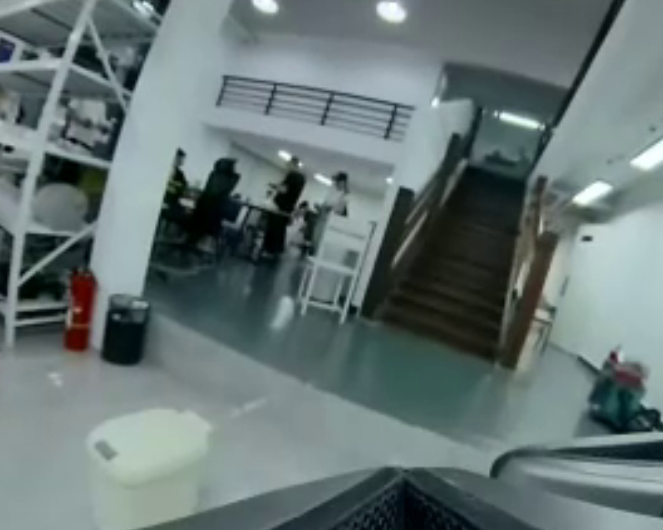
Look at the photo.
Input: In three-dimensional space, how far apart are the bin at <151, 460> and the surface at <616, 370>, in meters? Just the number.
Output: 2.72
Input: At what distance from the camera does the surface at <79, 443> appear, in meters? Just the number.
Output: 1.24
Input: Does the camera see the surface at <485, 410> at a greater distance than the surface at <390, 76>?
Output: No.
